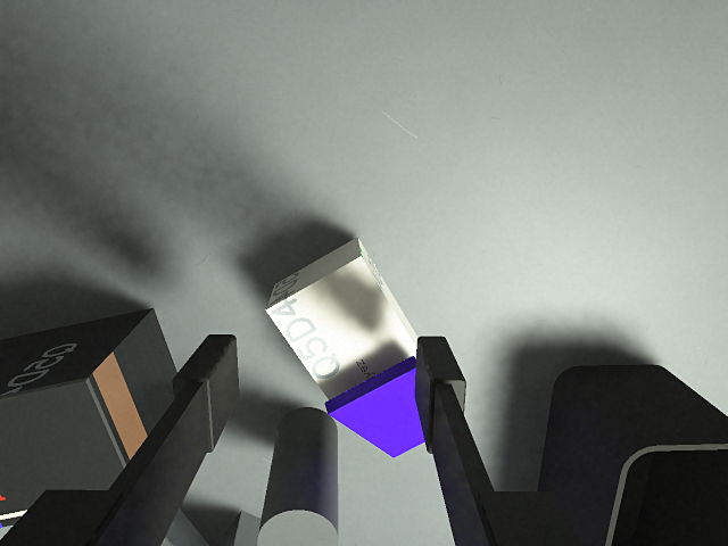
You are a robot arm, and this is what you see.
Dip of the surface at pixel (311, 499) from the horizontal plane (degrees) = 90
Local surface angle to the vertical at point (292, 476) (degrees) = 0
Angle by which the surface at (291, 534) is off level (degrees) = 0
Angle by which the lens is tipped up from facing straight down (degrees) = 18
